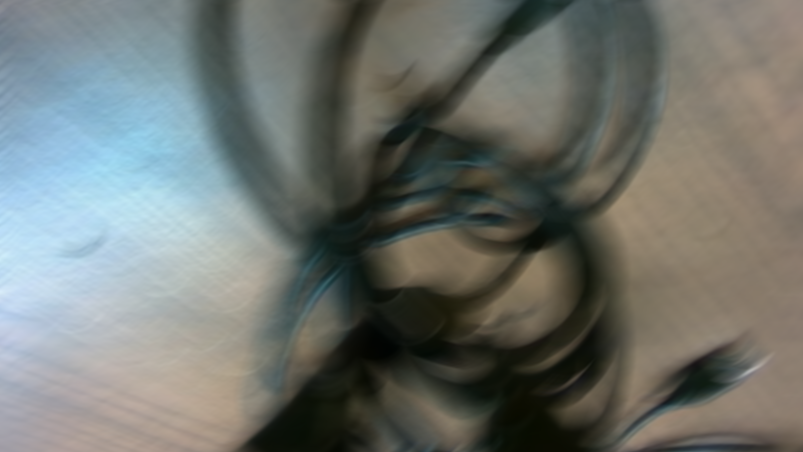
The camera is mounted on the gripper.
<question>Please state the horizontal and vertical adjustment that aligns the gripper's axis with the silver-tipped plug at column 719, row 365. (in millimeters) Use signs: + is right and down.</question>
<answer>(147, 123)</answer>
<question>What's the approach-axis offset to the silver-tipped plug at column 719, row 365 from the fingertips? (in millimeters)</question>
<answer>111</answer>
